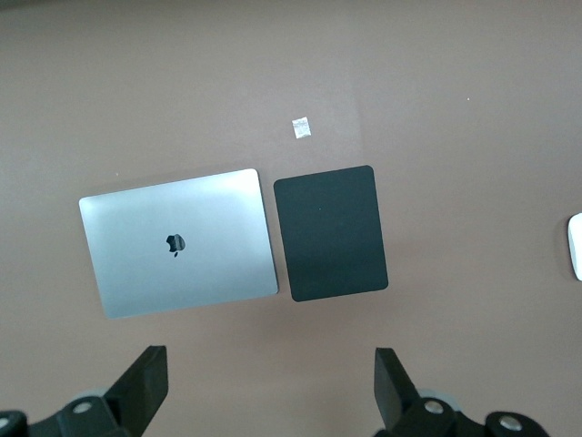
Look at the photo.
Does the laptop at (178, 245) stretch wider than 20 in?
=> No.
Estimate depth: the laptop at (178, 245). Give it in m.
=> 0.58
